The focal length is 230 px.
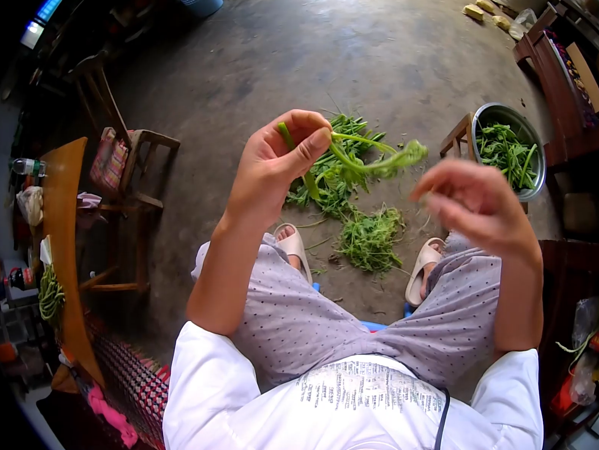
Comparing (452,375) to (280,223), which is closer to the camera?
(452,375)

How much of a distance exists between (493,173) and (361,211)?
2.154 feet

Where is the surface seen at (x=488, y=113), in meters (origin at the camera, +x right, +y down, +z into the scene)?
(0.466, -0.287, 0.393)

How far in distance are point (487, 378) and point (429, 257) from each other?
52.9cm

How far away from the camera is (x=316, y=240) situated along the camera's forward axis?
2.714 feet

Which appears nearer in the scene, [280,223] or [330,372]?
[330,372]

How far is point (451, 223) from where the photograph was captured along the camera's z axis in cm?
15.8

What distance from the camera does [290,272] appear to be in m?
0.48

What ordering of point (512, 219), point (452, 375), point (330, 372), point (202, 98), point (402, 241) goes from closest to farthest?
point (512, 219), point (330, 372), point (452, 375), point (402, 241), point (202, 98)

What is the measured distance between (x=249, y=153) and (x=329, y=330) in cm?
40.1

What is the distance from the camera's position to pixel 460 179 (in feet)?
0.50

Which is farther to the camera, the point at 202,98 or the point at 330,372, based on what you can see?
the point at 202,98

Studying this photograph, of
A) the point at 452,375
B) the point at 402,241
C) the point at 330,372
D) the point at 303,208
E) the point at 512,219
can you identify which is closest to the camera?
the point at 512,219

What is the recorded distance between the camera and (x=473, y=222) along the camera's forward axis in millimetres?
145

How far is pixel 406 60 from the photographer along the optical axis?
2.432 feet

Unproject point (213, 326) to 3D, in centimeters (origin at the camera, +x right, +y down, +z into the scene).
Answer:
(-12.4, 14.1, 29.1)

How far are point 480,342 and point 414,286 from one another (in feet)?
1.44

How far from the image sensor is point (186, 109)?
98.6 centimetres

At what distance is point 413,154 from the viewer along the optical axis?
174 mm

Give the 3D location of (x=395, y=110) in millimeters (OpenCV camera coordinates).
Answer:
(355, -437, 757)

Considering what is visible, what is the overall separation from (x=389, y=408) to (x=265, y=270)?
0.997ft

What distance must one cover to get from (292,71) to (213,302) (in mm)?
976

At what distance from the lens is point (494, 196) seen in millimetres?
134
